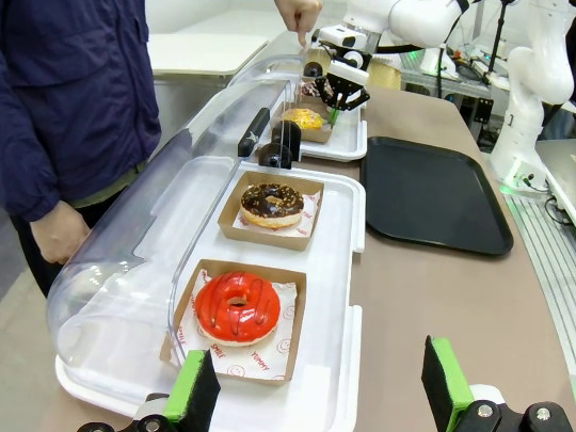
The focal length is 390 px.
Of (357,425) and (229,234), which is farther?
(229,234)

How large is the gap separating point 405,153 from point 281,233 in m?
0.39

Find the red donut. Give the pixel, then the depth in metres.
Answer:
(237, 306), 0.406 metres

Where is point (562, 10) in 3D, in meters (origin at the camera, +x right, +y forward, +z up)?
(0.651, 0.660, 0.503)

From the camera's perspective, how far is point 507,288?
1.610ft

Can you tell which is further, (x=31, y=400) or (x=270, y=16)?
(x=270, y=16)

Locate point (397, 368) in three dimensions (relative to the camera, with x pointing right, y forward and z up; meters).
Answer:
(0.121, 0.391, -0.167)

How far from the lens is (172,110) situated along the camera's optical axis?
166.4 cm

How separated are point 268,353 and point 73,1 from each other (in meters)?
0.54

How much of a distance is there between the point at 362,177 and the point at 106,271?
0.52m

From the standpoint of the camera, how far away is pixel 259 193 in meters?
0.58

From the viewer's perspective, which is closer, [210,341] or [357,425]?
[357,425]

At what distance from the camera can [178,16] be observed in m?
2.04

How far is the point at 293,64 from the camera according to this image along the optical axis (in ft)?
2.19

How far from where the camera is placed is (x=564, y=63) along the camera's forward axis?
2.464 feet

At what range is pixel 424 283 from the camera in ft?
1.63

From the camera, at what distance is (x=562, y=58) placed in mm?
745

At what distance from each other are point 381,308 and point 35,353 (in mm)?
1391
